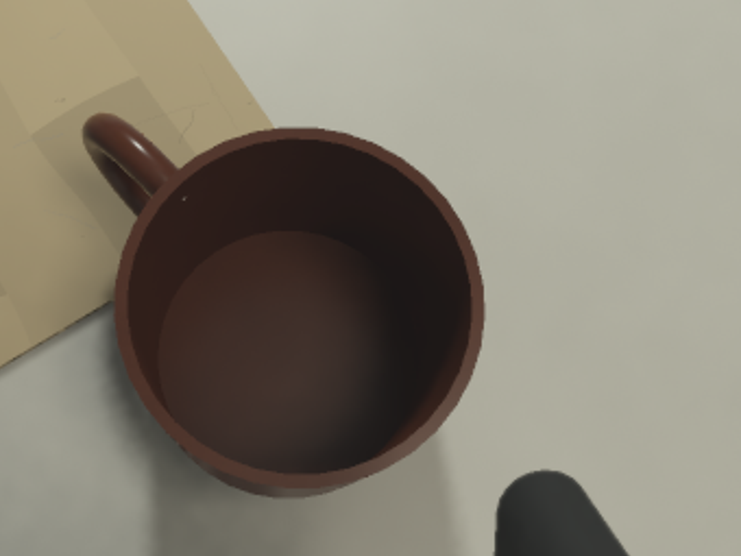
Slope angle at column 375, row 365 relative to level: 0 degrees
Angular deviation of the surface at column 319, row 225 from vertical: 2 degrees
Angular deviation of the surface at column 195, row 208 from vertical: 0 degrees
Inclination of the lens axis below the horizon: 73 degrees
